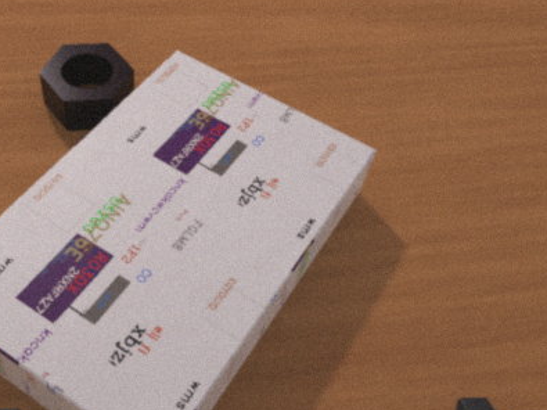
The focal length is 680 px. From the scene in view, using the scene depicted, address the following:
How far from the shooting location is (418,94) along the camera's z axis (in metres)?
0.369

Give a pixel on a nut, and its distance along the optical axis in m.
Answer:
[83,72], 0.332 m

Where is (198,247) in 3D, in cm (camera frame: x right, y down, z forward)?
(-2.8, 1.6, 25.5)

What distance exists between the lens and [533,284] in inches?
12.06

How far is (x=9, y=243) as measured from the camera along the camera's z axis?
0.244m

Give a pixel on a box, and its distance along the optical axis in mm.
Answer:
(151,259), 249 mm

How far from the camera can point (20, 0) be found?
0.370 metres

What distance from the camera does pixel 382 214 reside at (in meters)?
0.317

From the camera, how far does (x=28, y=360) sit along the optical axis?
21.8cm

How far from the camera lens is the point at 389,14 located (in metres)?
0.406

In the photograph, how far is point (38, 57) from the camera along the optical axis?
0.345 meters
